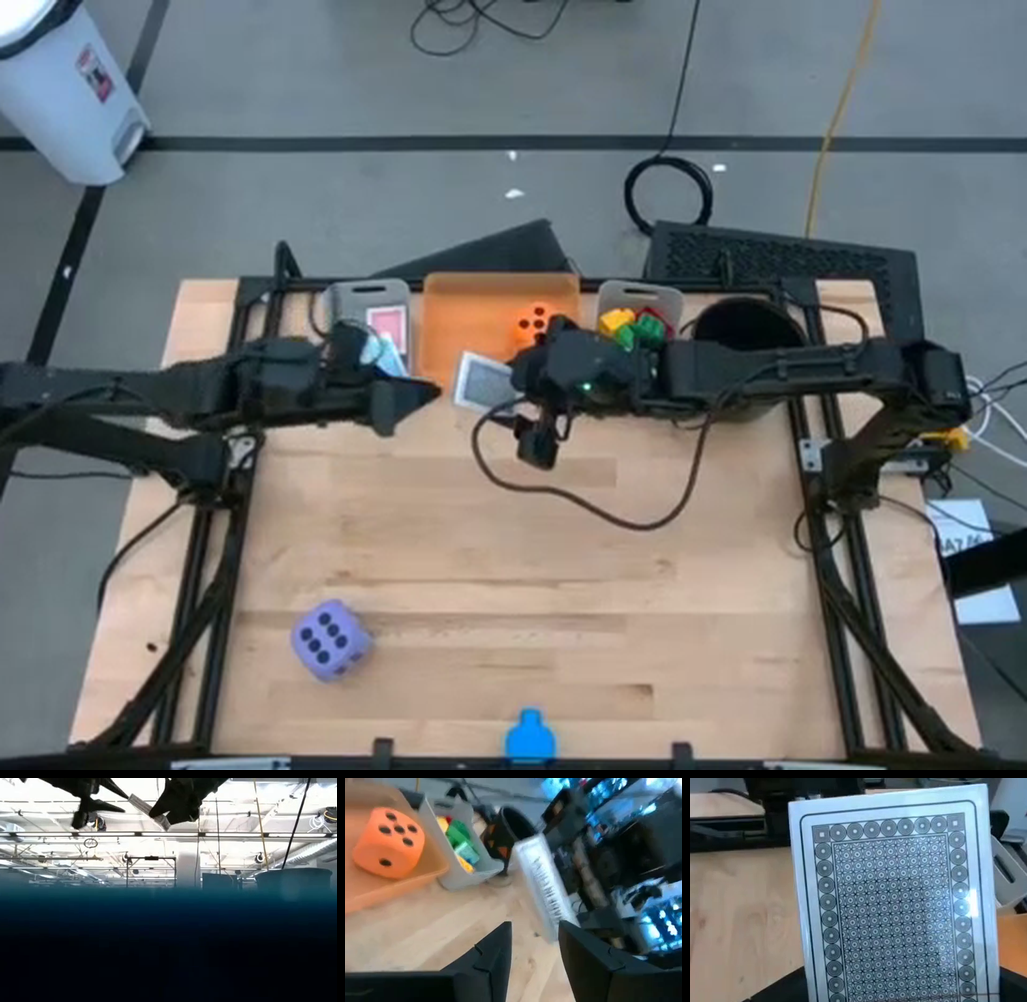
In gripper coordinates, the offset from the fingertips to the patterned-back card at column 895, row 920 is 0.4 centimetres to the left, 2.5 centimetres up and 0.7 centimetres back.
